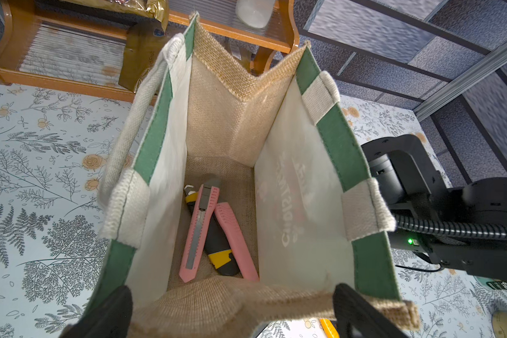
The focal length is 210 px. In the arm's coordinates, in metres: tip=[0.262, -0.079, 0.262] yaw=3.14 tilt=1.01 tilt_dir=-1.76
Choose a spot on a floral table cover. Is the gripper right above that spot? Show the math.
Floral table cover: pixel (17, 251)
Where the gripper would land: (180, 298)
Offset right in the picture ~ -0.217 m
Offset up in the picture ~ 0.051 m
Picture right, in the arm's axes = (cos(yaw), sin(yaw)) = (cos(3.14), sin(3.14)) = (-1.000, 0.002)
Picture up, in the arm's axes = (-sin(yaw), cos(yaw)) = (-0.002, -1.000)
Move = offset right * picture right + offset up * picture up = -0.217 * (-1.000, 0.002) + 0.051 * (-0.002, -1.000) = (0.217, -0.051) m
Target = tip + move = (0.262, -0.079) + (0.217, -0.051) = (0.479, -0.130) m
Distance to move = sqrt(0.217**2 + (-0.051)**2) = 0.223 m
Lined up (within 0.02 m)? 0.223 >= 0.02, so no
